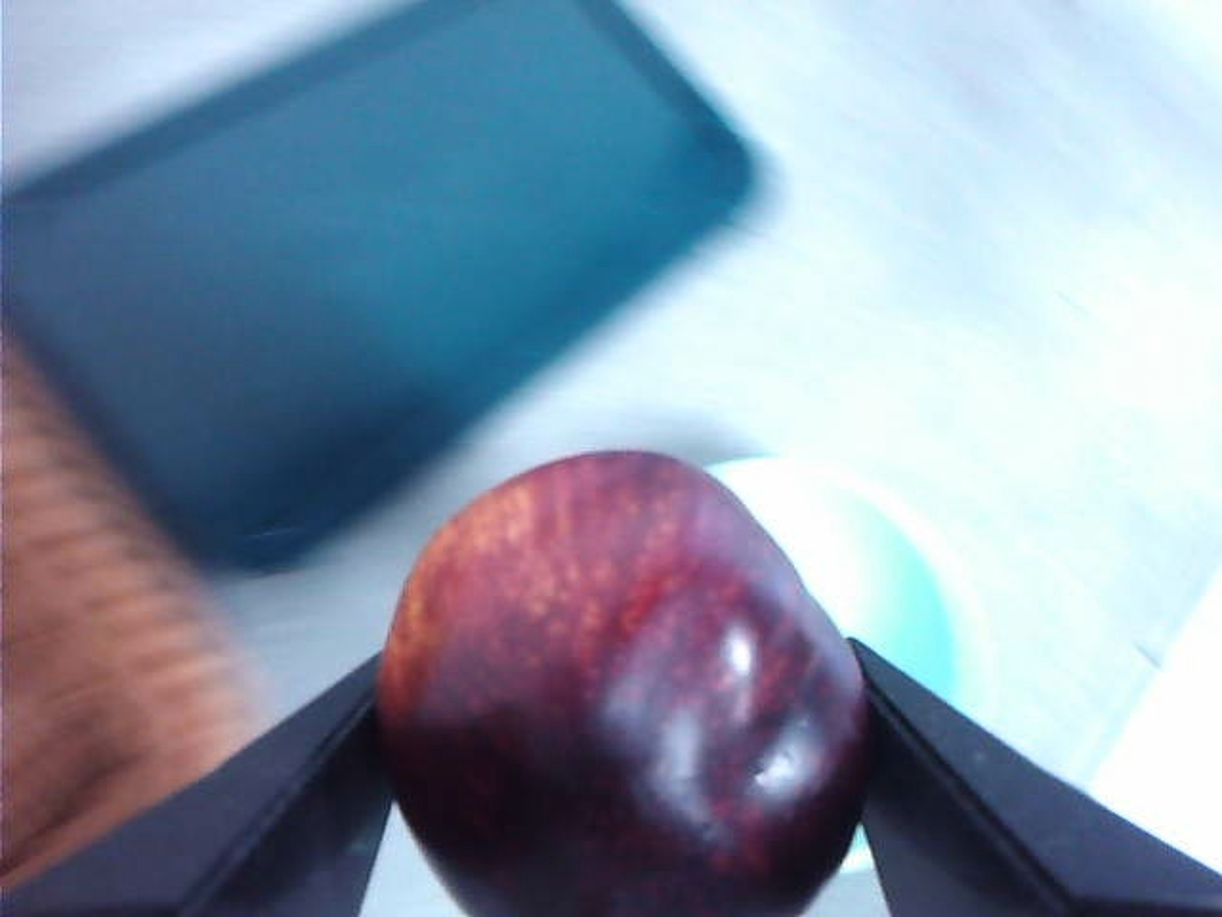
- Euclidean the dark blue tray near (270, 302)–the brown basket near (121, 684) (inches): 5.3
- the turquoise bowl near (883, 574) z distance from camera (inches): 13.1
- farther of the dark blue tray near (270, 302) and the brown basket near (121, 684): dark blue tray
